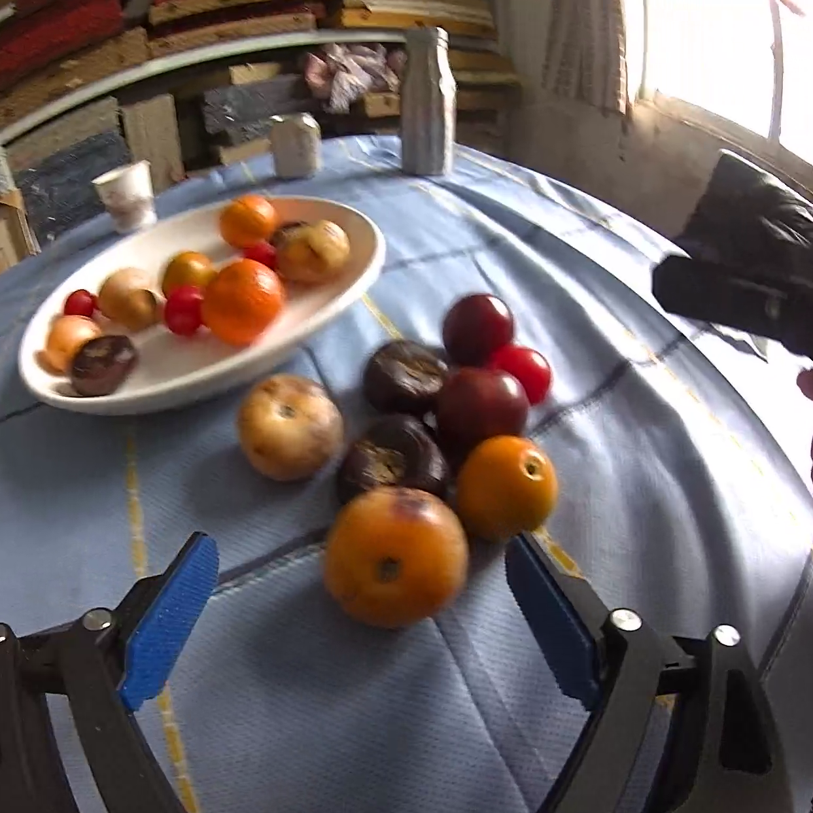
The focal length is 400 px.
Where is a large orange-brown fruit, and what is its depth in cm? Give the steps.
Pixel: (397, 547)
Edge pixels: (326, 548), (466, 567)
Apparent size = √((466 - 326)² + (567 - 548)²) = 141 px
Actual size ≈ 4.1 cm
Depth = focal length · actual size / apparent size = 400 · 4.1 / 141 = 11.6 cm
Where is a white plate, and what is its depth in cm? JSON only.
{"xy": [164, 352], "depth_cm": 21.3}
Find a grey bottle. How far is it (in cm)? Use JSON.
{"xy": [430, 89], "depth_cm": 34.5}
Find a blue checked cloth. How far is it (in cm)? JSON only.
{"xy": [299, 725], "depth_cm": 10.4}
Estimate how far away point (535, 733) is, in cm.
9.1
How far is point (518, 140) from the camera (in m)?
1.283
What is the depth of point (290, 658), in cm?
11.9
